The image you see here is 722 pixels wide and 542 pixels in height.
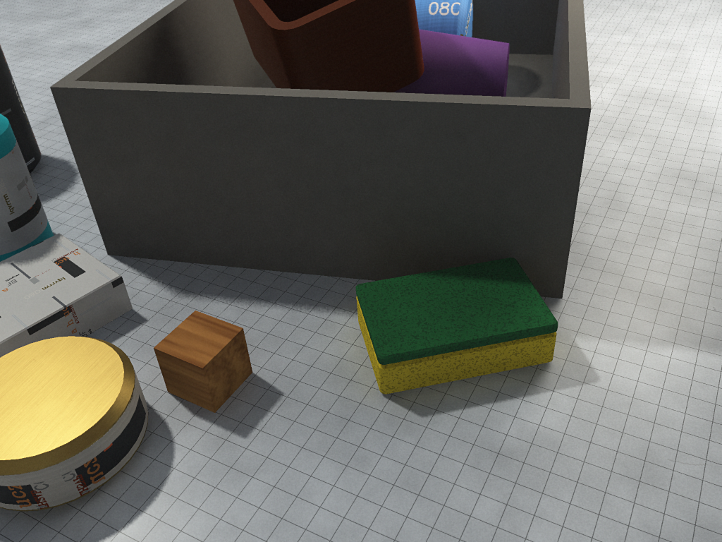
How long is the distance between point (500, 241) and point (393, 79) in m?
0.158

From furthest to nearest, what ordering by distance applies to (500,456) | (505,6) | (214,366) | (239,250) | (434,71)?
(505,6) > (434,71) > (239,250) > (214,366) > (500,456)

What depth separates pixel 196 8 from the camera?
0.543 meters

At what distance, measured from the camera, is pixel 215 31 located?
1.900 ft

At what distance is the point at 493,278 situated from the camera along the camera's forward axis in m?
0.383

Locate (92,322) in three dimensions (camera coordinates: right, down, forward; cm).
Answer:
(-15.7, 3.0, 40.5)

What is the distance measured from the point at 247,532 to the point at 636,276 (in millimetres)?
271

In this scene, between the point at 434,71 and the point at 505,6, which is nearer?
the point at 434,71

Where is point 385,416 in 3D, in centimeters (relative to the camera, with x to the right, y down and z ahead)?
(1.2, 7.3, 34.5)

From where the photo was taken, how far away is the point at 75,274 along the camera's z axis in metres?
0.411

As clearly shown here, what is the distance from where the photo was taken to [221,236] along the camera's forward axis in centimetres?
44.0

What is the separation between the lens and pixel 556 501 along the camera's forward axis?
0.990 feet

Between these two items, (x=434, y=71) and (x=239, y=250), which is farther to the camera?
(x=434, y=71)

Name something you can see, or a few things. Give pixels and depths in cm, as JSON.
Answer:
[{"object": "sponge", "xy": [453, 324], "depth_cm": 35.5}]

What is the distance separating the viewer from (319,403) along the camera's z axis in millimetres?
355

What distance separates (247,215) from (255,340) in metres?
0.080

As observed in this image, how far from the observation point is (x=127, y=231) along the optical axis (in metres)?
0.456

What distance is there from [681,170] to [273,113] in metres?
0.320
